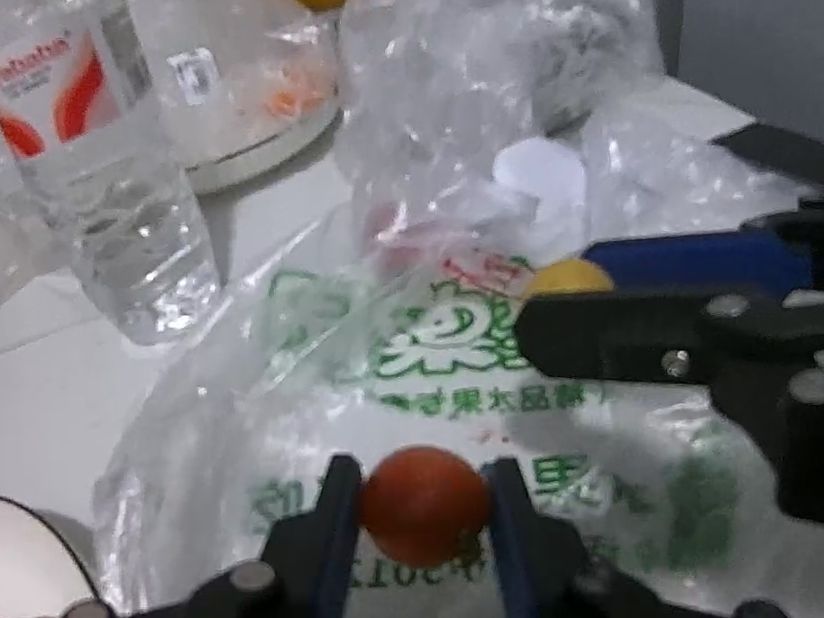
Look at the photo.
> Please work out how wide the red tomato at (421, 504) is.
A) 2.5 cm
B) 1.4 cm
A
